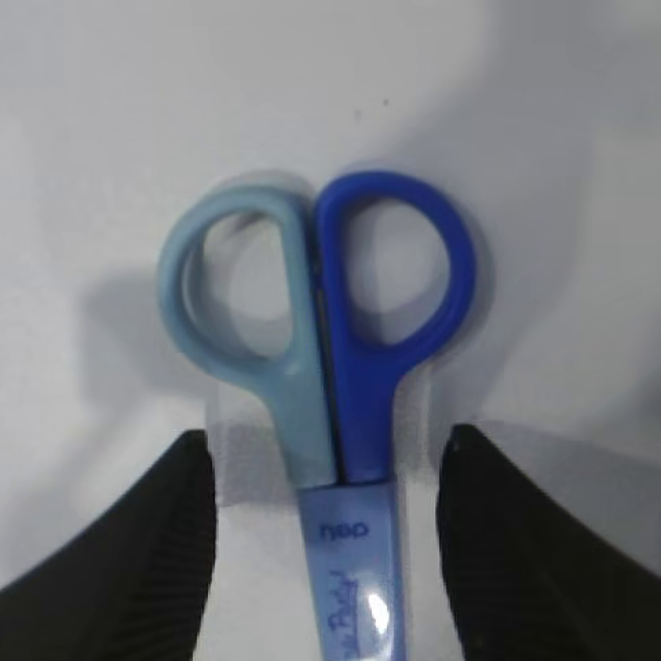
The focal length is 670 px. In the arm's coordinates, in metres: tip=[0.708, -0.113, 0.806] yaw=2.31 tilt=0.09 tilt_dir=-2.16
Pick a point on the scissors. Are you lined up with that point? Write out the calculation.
Scissors: at (349, 415)
Spot straight below the gripper: (324, 445)
Error right in the picture ≈ 0.005 m
Error up in the picture ≈ 0.007 m
Picture right, in the arm's axes = (cos(yaw), sin(yaw)) = (cos(2.31), sin(2.31)) = (-0.674, 0.739)
Picture up, in the arm's axes = (-sin(yaw), cos(yaw)) = (-0.739, -0.674)
Move = error right * picture right + error up * picture up = 0.005 * (-0.674, 0.739) + 0.007 * (-0.739, -0.674) = (-0.009, -0.001) m
Target = tip + move = (0.708, -0.113) + (-0.009, -0.001) = (0.699, -0.114) m
Distance to move = sqrt((-0.009)^2 + (-0.001)^2) = 0.009 m
Lined up (within 0.02 m)? 0.009 < 0.02, so yes
